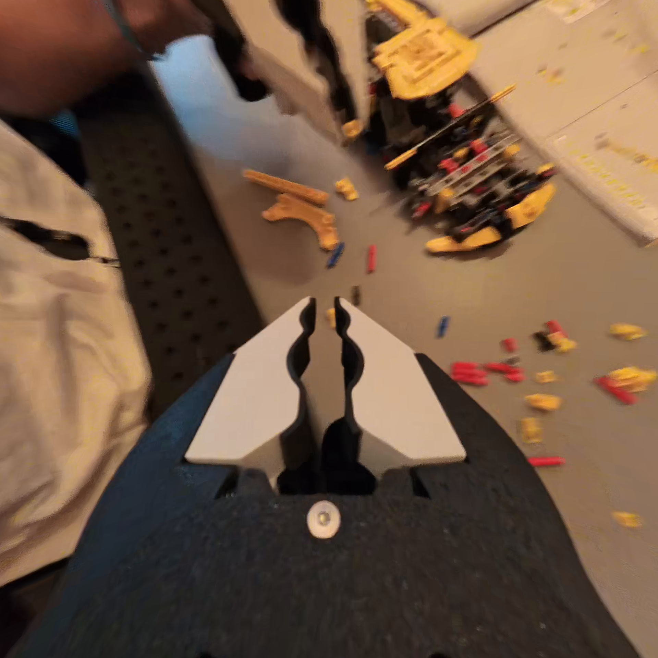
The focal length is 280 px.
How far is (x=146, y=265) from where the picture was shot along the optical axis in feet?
0.775

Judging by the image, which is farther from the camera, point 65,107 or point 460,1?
point 65,107

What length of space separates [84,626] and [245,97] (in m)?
0.242

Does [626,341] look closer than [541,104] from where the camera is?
Yes

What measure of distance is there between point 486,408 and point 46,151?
0.533 metres

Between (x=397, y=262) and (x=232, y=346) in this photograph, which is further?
(x=397, y=262)

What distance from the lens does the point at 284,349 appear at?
9.7 cm

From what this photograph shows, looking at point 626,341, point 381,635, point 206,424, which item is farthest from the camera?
point 626,341

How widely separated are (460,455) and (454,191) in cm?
22.5

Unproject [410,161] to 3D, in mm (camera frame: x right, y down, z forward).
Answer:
(66, -135, 223)

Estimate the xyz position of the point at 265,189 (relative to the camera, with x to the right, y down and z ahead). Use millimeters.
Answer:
(-61, -136, 268)

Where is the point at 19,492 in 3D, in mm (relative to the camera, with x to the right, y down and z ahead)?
(-196, 103, 174)

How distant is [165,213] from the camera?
0.248 meters

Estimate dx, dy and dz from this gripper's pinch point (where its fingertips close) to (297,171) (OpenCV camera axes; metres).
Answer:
(-0.029, -0.138, 0.117)

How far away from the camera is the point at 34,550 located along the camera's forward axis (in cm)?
22.0

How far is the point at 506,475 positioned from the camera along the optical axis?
0.060m

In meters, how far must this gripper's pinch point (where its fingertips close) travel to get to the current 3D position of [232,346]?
0.100

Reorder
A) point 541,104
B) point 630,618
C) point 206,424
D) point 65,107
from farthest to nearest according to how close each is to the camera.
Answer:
point 65,107
point 541,104
point 630,618
point 206,424

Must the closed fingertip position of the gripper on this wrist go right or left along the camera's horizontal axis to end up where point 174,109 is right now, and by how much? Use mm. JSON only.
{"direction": "left", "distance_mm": 170}

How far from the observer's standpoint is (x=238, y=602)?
4.1 centimetres

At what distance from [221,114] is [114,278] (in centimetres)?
20.6

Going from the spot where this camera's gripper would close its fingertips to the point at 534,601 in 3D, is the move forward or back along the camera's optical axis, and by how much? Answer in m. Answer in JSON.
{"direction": "back", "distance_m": 0.112}

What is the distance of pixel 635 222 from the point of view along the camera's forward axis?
218mm

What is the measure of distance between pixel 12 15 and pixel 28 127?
0.135 m

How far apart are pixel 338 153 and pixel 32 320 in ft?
0.945

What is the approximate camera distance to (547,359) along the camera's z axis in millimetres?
203

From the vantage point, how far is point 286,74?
140mm
